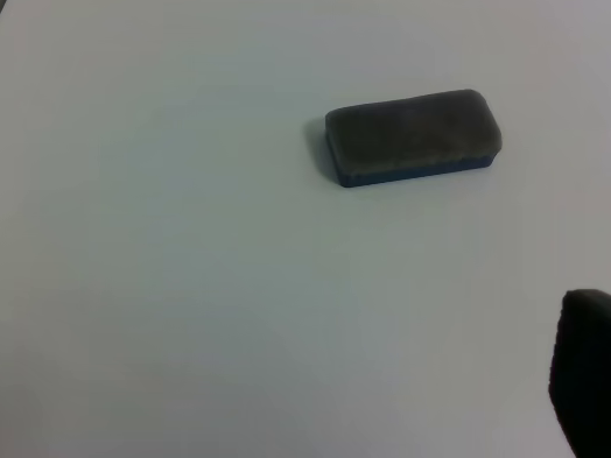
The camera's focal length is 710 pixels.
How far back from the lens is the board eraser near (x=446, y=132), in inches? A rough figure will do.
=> I'd estimate 19 in.
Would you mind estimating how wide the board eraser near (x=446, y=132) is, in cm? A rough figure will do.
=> About 6 cm.
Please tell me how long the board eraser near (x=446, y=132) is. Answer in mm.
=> It comes to about 116 mm.
